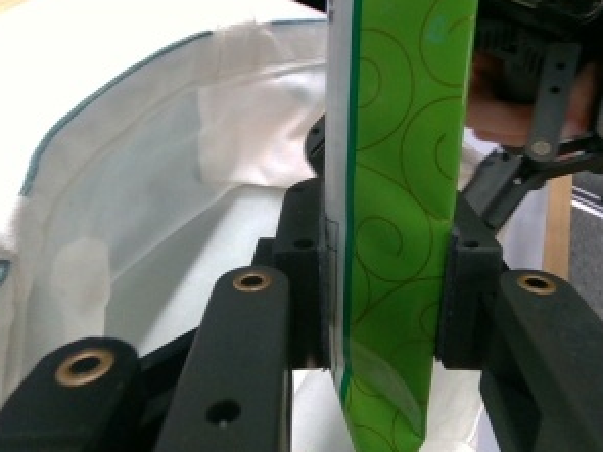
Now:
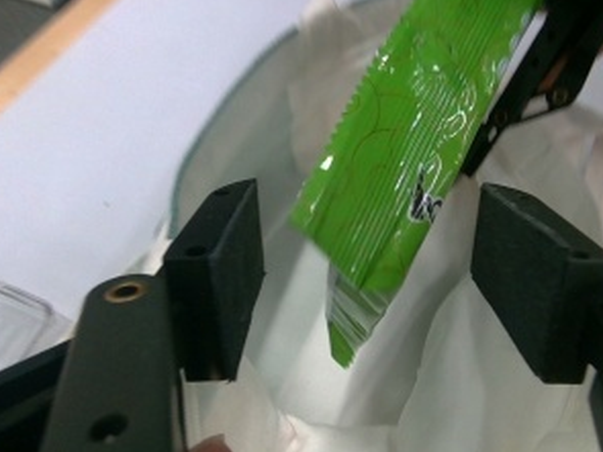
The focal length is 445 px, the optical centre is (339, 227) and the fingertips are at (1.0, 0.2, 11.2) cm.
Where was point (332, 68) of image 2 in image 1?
[246, 80]
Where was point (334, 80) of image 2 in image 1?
[248, 93]
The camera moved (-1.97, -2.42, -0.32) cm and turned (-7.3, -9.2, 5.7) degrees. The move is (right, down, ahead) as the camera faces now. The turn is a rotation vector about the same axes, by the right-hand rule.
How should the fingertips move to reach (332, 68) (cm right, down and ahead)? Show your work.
In image 1: (246, 80)
Lens distortion: small
With the camera's turn undone = (246, 80) rotated by (7.3, 9.2, -5.7) degrees = (299, 25)
Parallax in y = 25 - 68 = -43 px
Pixels from centre = 25 - 227 = -202 px
Depth = (focal length · move down - pixels from centre · move ahead) / parallax = (445 · (-2.42) - (-202) · (-0.32)) / (-43) = (-1076.9 - 64.64) / (-43) = -1141.54 / (-43) = 26.5 cm
Right of the camera = (x - centre x) · depth / focal length = (332 - 339) · 26.5 / 445 = -0.4 cm
Down from the camera = (y - centre y) · depth / focal length = (68 - 227) · 26.5 / 445 = -9.5 cm
Offset = (right, down, depth) - fingertips = (-0.4, -9.5, 26.5) - (1.0, 0.2, 11.2) = (-1.4, -9.7, 15.3) cm
Between the fingers? no
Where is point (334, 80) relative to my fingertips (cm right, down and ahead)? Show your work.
In image 1: (248, 93)
Lens distortion: small
With the camera's turn undone = (248, 93) rotated by (7.3, 9.2, -5.7) degrees = (302, 39)
Parallax in y = 39 - 80 = -41 px
Pixels from centre = 39 - 227 = -188 px
Depth = (focal length · move down - pixels from centre · move ahead) / parallax = (445 · (-2.42) - (-188) · (-0.32)) / (-41) = (-1076.9 - 60.16) / (-41) = -1137.06 / (-41) = 27.7 cm
Right of the camera = (x - centre x) · depth / focal length = (334 - 339) · 27.7 / 445 = -0.3 cm
Down from the camera = (y - centre y) · depth / focal length = (80 - 227) · 27.7 / 445 = -9.2 cm
Offset = (right, down, depth) - fingertips = (-0.3, -9.2, 27.7) - (1.0, 0.2, 11.2) = (-1.3, -9.4, 16.5) cm
Between the fingers? no
